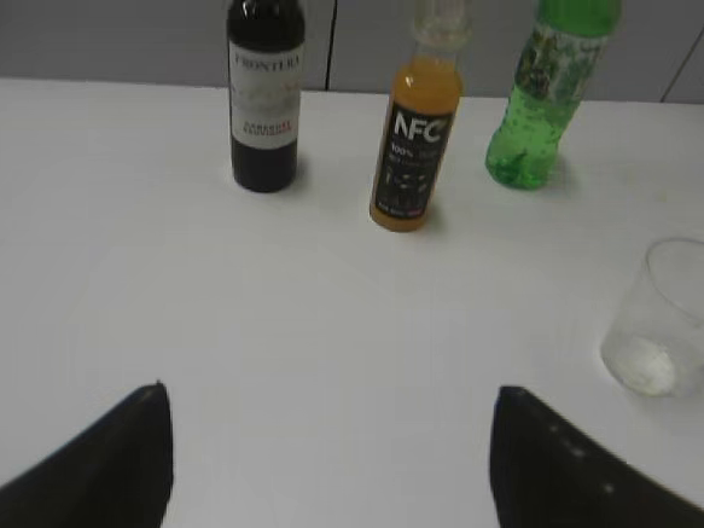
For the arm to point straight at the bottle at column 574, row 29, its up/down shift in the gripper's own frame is 9 cm up.
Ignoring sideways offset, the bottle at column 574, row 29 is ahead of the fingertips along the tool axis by 39 cm.
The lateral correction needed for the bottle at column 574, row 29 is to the right.
